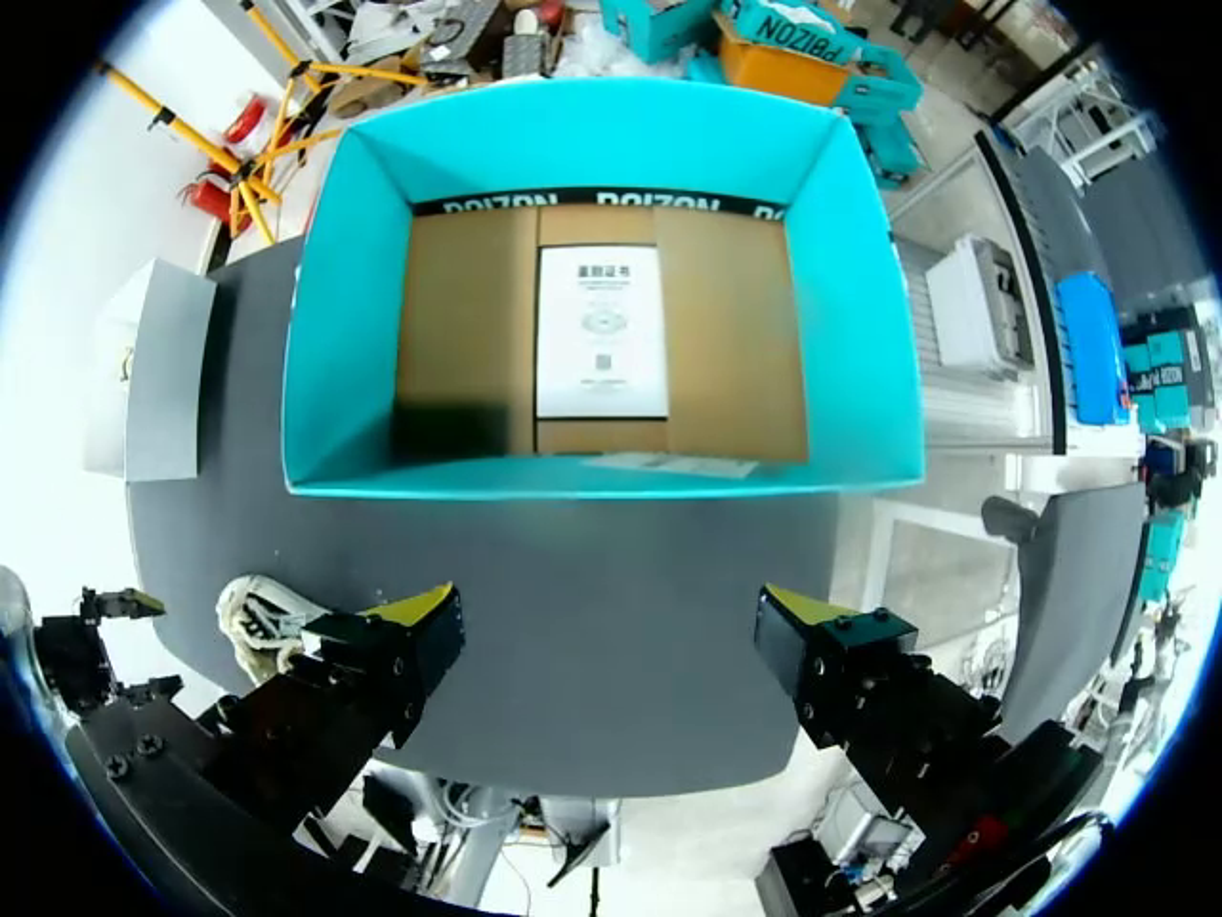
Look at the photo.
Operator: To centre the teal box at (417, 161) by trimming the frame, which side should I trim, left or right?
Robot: right
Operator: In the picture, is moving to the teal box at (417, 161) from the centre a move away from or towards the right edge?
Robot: away from
